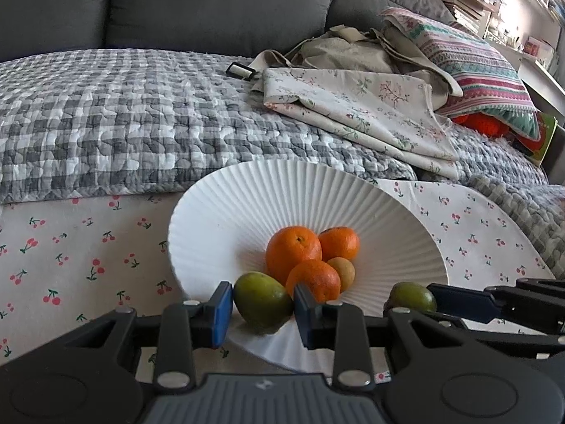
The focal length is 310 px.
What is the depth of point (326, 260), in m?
0.232
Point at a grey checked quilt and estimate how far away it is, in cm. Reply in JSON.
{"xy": [92, 122], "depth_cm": 26.7}
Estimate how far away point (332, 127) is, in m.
0.356
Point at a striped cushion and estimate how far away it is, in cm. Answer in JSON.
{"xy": [493, 89], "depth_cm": 46.2}
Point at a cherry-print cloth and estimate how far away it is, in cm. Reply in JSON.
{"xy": [23, 274], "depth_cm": 18.4}
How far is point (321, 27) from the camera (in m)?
0.696
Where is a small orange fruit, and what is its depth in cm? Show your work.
Location: (319, 275)
Opposite edges: (288, 275), (340, 285)
Size in the image = sqrt((340 - 288)^2 + (285 - 275)^2) = 53 px
True size ≈ 3.4 cm
Depth = focal length * true size / size in the image = 310 * 3.4 / 53 = 19.9 cm
